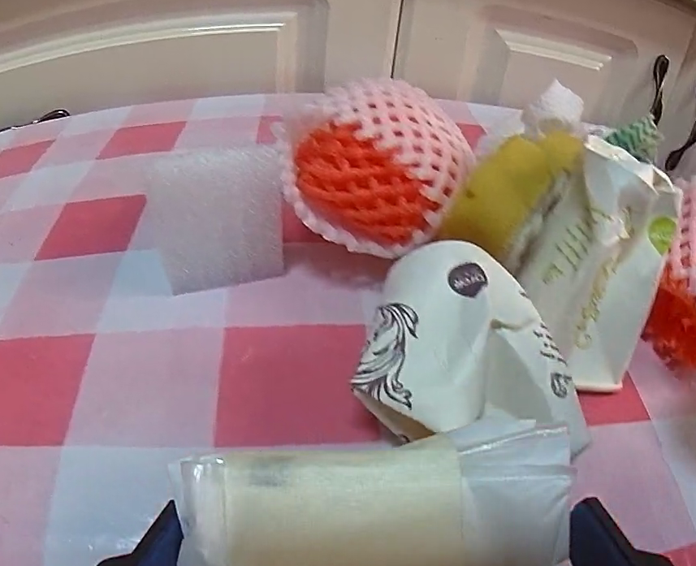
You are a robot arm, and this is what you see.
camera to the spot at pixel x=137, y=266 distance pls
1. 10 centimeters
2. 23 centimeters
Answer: 2
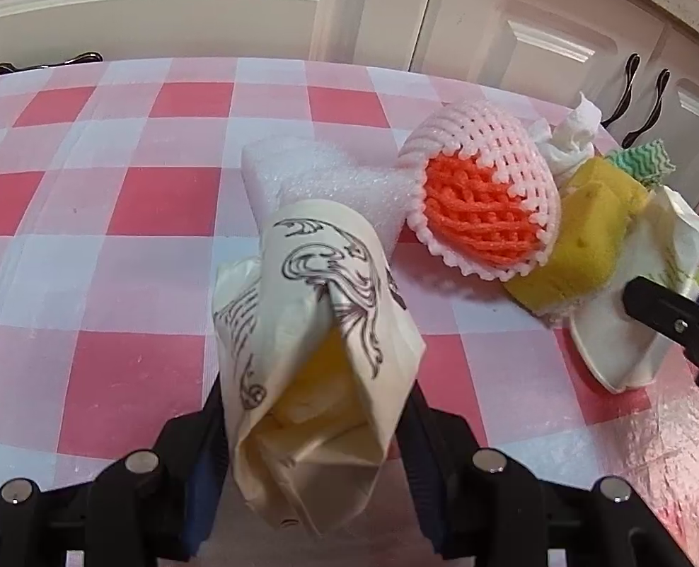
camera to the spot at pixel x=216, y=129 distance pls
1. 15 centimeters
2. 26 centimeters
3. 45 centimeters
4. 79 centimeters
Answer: 2
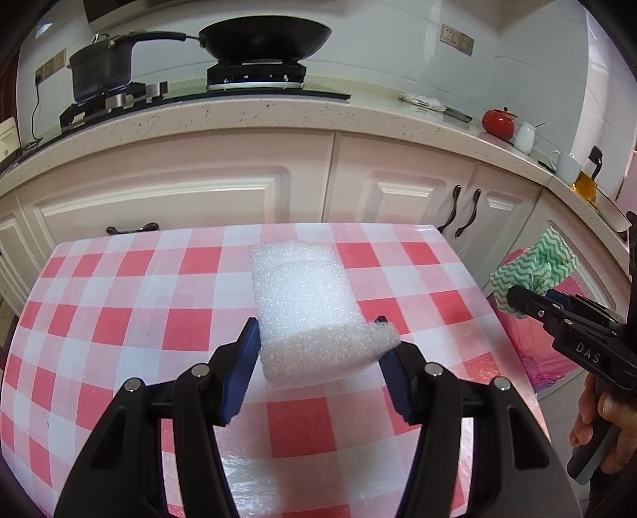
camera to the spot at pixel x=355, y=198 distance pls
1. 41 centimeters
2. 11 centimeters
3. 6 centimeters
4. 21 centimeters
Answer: 1
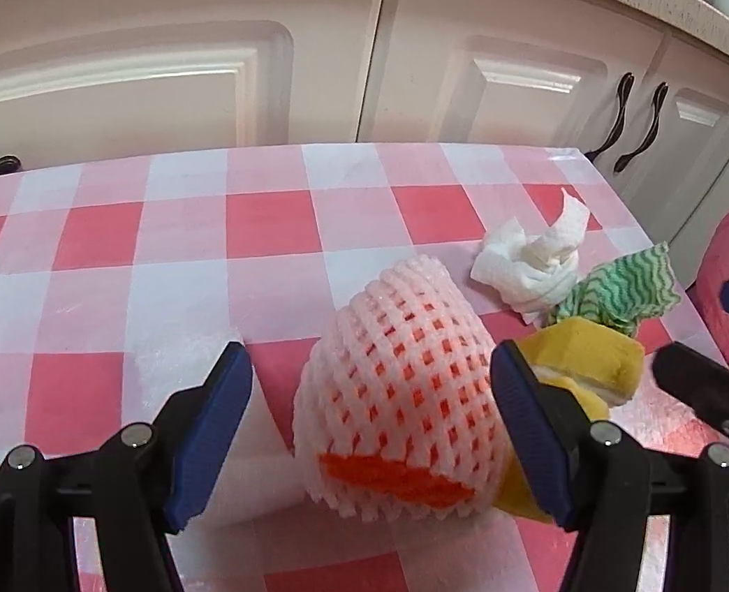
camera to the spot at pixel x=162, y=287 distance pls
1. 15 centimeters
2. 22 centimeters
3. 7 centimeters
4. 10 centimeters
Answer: 2
